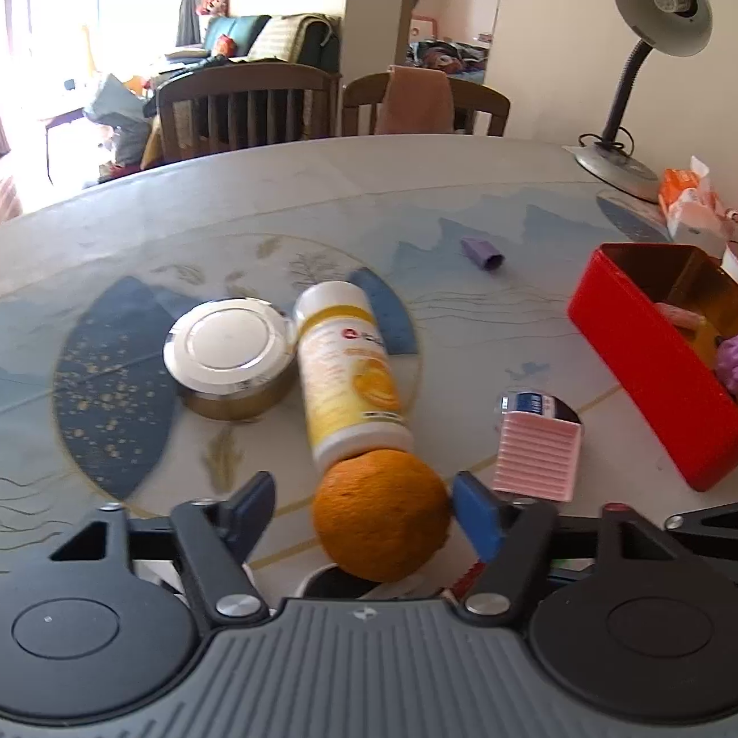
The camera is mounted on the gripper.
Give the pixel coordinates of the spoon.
not in view

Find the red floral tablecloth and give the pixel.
red floral tablecloth not found

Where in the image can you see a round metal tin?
229,355

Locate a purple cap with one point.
483,253

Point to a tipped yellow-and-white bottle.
347,369

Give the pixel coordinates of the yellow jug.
not found

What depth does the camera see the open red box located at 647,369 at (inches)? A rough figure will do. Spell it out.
nine inches

